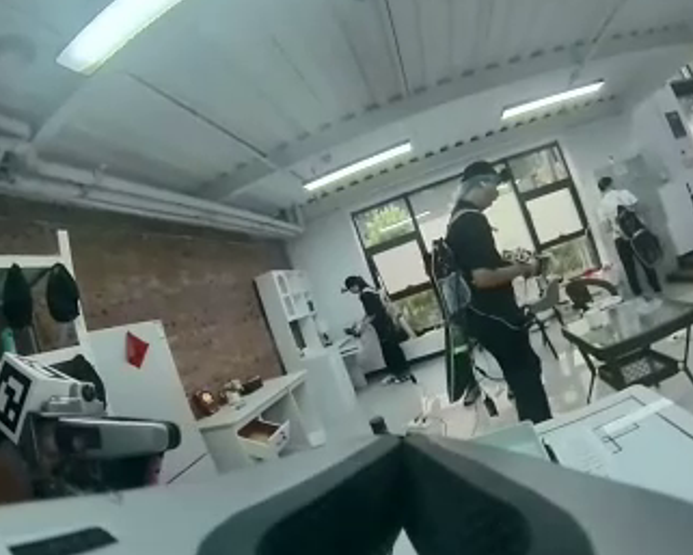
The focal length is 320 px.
**how far is the spot at pixel <562, 37> from the spot at pixel <238, 24> in real life
Tell me briefly.**
Straight line: 271 centimetres.

**Tell me if the spot at pixel <562, 37> is farther away than the spot at pixel <609, 68>.**
no

**does the spot at pixel <447, 80> sit closer to the lens than the spot at pixel <223, 292> does**
yes

**Estimate how far the spot at pixel <223, 292> lies from the spot at pixel <609, 68> in the physical scene. Tell me briefly.**
I'd say 498 centimetres.

**Depth estimate for the spot at pixel <238, 24>, please. Tell me briefly.**
157 centimetres from the camera.

**How far away from the viewer does the spot at pixel <357, 143> sit? Tell me briefly.**
356 centimetres from the camera.

**depth of the spot at pixel <262, 359>
Tell me briefly.**
The depth is 364 centimetres.

